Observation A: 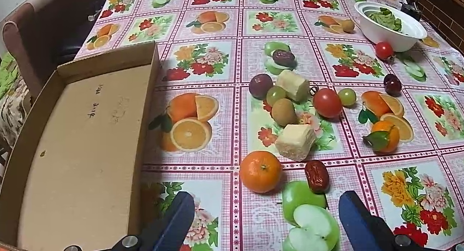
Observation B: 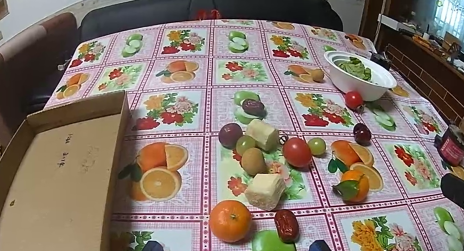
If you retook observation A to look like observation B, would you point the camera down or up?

up

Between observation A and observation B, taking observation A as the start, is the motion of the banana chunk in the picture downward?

yes

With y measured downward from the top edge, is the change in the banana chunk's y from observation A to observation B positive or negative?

positive

